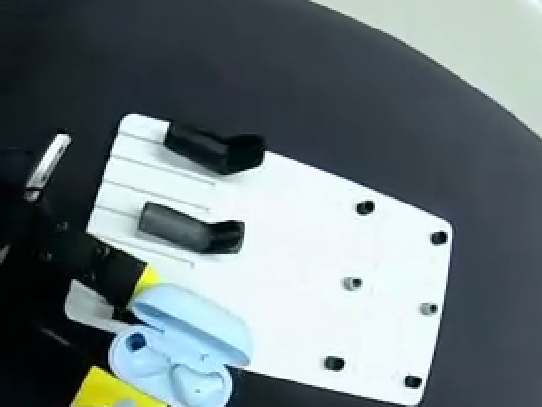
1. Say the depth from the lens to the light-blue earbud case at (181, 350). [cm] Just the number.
14.5
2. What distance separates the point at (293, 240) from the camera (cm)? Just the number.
30.7
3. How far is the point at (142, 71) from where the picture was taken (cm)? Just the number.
31.6
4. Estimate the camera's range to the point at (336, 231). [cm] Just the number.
32.1
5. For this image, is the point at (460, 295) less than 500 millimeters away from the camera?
Yes
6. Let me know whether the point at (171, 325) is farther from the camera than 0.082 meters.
Yes
